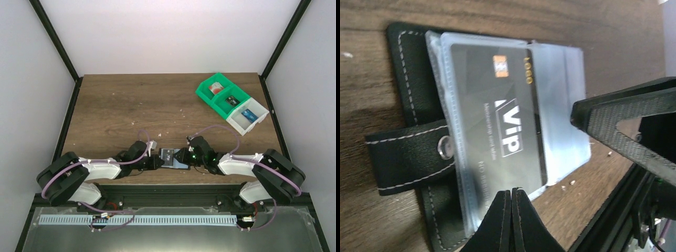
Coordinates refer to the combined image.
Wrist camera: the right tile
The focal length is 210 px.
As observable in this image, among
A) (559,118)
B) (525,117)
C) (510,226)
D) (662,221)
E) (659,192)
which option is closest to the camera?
(510,226)

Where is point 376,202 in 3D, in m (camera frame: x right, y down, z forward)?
(-0.052, 0.029, 0.080)

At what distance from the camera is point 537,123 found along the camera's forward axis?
5.05 inches

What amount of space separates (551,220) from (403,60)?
14.8 centimetres

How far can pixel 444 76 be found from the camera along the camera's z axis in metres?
0.085

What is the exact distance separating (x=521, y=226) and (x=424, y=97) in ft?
0.214

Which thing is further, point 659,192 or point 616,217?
point 659,192

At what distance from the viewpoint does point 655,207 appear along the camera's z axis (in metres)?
0.338

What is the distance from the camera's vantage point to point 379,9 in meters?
0.081

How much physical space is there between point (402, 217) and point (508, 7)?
13.1 cm

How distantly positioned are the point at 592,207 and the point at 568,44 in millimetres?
164

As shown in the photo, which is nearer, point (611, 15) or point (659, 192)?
point (611, 15)

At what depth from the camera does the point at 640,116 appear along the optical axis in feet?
0.336

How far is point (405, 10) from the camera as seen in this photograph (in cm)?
8.8

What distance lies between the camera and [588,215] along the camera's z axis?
0.673ft

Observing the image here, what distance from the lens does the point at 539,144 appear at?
13.0cm

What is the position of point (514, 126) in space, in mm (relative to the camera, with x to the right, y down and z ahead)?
(2, -1, 114)
